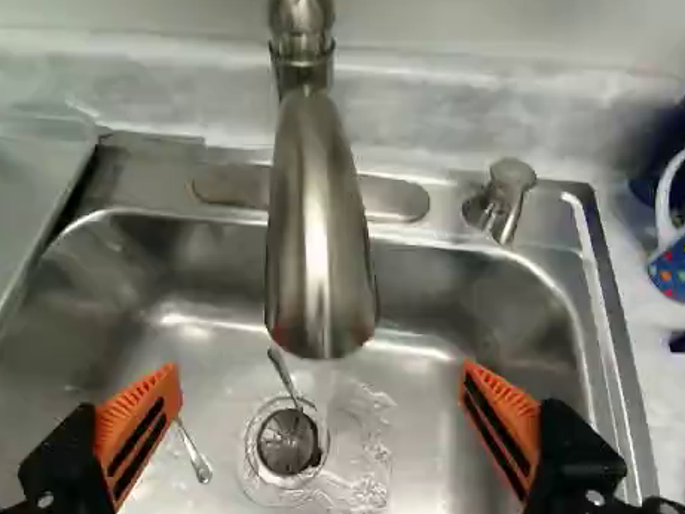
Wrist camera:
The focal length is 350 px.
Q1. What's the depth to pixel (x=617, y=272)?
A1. Maybe 14.5 in.

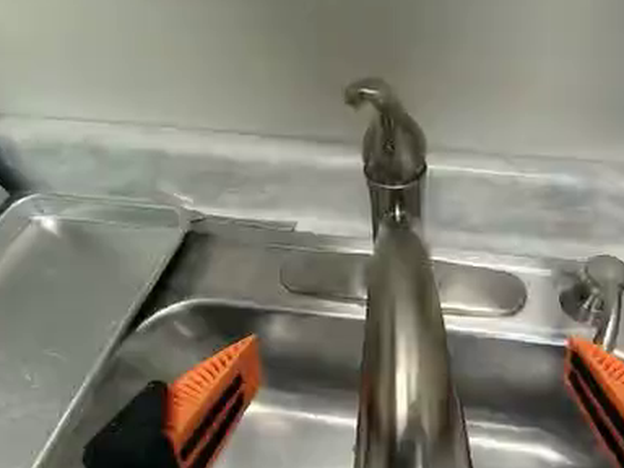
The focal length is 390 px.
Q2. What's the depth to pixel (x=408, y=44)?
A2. Maybe 12.5 in.

